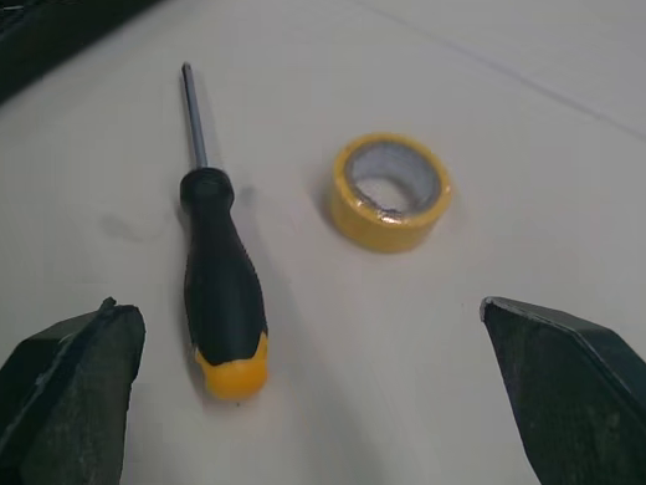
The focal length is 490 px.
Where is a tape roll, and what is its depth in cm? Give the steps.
Location: (396, 158)
Opposite edges: (353, 241), (418, 143)
Apparent size = √((418 − 353)² + (241 − 143)²) = 118 px
Actual size ≈ 4.8 cm
Depth = focal length × actual size ÷ apparent size = 490 × 4.8 ÷ 118 = 19.9 cm
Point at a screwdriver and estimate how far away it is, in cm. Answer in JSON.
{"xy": [227, 328], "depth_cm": 14.7}
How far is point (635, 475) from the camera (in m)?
0.06
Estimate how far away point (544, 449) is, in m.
0.08
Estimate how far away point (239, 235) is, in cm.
19.3
